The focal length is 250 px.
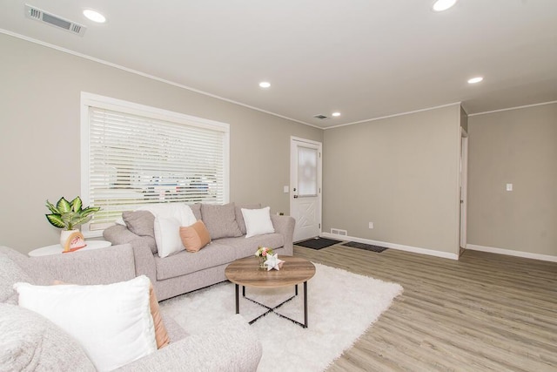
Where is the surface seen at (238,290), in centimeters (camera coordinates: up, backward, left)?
(-89, -217, 35)

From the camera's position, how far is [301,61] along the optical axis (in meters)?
2.78

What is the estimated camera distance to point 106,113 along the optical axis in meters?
2.90

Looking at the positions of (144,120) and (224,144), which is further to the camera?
(224,144)

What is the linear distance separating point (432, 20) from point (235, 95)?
2.60 metres

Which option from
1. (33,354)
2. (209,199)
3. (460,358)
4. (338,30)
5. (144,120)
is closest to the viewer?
(33,354)

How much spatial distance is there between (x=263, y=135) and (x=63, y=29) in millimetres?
2907

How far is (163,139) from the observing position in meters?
3.38

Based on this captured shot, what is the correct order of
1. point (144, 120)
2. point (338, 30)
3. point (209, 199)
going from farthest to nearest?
1. point (209, 199)
2. point (144, 120)
3. point (338, 30)

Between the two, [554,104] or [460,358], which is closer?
[460,358]

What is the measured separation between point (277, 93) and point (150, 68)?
1.68 metres

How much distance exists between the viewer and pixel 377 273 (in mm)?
3488

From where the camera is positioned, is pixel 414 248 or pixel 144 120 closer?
pixel 144 120

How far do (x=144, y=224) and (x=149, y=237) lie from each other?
0.52ft

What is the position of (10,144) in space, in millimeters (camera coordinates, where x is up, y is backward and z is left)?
(384, -2340, 2462)

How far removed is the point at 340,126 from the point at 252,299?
168 inches

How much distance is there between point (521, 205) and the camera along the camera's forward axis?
435cm

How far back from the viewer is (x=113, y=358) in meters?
0.82

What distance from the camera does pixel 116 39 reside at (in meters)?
2.40

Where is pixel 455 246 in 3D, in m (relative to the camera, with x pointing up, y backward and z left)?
(-1.00, -4.16, -2.90)

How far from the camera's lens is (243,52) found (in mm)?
2607

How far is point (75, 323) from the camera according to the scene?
796 mm

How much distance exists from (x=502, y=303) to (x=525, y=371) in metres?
1.17
